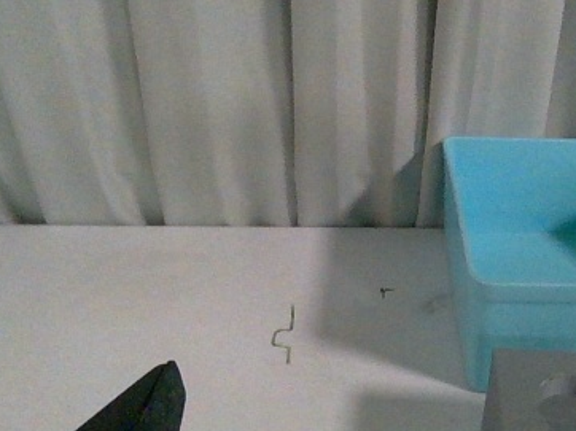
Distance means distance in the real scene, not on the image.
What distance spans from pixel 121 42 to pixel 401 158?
267 mm

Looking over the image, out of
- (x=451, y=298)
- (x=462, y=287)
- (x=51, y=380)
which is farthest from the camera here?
(x=451, y=298)

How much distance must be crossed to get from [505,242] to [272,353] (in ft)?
0.853

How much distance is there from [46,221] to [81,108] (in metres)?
0.146

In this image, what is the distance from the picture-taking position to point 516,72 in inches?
21.12

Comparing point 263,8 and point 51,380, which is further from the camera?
point 263,8

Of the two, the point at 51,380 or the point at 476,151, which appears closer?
the point at 51,380

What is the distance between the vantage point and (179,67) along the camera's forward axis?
22.15 inches

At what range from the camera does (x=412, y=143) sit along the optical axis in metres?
0.589

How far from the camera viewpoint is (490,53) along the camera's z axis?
0.523m

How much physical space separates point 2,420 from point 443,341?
32.1 cm

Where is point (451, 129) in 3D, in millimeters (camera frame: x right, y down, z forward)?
(150, -79, 572)

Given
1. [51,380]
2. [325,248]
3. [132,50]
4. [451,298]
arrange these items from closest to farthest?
1. [51,380]
2. [451,298]
3. [132,50]
4. [325,248]

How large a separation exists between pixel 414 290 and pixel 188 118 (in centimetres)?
25.4

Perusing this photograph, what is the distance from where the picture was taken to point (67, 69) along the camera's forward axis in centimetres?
57.1

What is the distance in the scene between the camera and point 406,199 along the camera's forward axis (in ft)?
2.052

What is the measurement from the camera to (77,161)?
62.9 centimetres

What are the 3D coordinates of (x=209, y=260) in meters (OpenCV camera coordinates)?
(-0.072, 0.042, 0.610)

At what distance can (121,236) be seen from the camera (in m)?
0.657

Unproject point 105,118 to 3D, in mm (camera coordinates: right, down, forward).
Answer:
(-164, -88, 607)

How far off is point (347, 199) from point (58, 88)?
0.913ft

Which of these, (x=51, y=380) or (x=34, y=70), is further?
(x=34, y=70)

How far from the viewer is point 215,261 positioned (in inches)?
23.88
